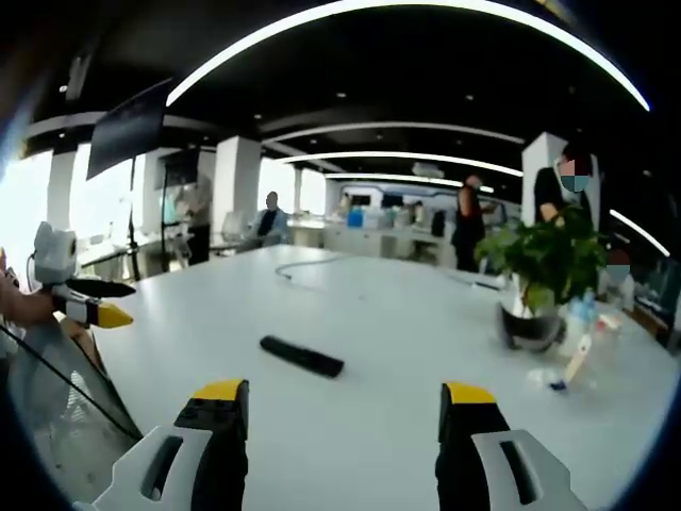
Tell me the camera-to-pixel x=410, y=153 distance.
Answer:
3.83m
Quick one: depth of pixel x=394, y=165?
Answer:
4.71m
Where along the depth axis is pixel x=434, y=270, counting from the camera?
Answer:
1.00m
